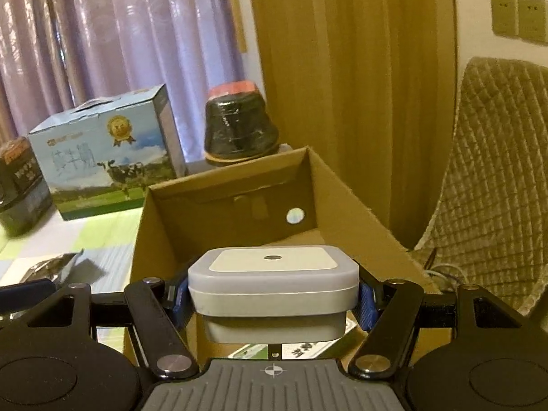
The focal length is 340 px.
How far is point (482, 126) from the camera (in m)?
0.62
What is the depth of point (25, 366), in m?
0.04
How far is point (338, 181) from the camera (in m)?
0.34
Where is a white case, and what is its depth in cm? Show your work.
Pixel: (274, 280)
Endpoints: (191, 297), (358, 293)
Size in pixels = sqrt((358 - 191)^2 + (297 - 293)^2) = 167 px
Physical size ≈ 5.1 cm
Distance = focal length * physical size / size in pixels = 340 * 5.1 / 167 = 10.4 cm
